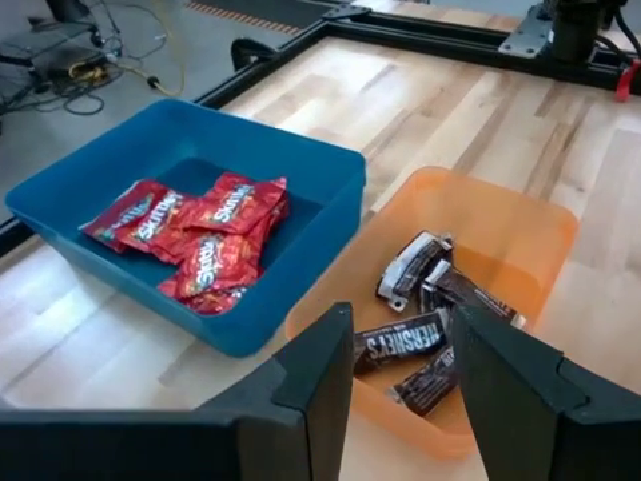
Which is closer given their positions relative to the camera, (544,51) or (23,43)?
(544,51)

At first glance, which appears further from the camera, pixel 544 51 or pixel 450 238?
pixel 544 51

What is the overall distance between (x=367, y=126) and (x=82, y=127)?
2.403m

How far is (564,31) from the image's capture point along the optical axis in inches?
19.72

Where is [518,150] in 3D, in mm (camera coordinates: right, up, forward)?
(211, 96, 442)

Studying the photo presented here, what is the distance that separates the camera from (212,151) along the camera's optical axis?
1.565 ft

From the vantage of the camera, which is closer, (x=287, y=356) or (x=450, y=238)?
(x=287, y=356)

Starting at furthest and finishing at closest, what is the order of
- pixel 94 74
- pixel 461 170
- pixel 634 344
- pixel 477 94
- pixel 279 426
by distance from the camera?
pixel 94 74 → pixel 477 94 → pixel 461 170 → pixel 634 344 → pixel 279 426

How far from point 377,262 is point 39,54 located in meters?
3.538

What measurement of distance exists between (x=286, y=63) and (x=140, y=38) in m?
3.150

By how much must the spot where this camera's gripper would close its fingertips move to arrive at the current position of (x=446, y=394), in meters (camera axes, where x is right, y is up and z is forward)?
(0.058, -0.077, 0.155)

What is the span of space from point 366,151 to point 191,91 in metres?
2.400

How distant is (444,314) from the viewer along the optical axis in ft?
0.978

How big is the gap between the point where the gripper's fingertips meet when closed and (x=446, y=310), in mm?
206

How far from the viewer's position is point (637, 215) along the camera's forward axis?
357mm

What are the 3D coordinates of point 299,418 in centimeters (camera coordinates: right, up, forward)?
(-0.3, -2.3, 5.6)

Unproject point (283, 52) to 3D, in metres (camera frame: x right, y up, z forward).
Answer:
(-0.052, 0.272, 0.637)

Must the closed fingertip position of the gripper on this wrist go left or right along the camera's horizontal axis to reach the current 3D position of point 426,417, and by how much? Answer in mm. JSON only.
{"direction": "right", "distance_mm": 46}

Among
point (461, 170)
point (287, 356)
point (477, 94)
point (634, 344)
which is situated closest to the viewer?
point (287, 356)

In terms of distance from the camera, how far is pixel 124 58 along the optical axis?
306.0 centimetres

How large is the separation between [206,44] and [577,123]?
10.041 ft

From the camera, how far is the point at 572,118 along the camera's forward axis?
1.541ft

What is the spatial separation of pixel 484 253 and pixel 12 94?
10.666 feet

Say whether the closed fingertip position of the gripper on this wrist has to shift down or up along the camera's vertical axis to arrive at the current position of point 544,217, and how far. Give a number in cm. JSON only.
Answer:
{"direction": "up", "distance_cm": 3.7}

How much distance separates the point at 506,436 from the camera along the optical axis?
0.071m

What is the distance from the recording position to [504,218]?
327mm

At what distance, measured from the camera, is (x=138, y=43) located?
3.203m
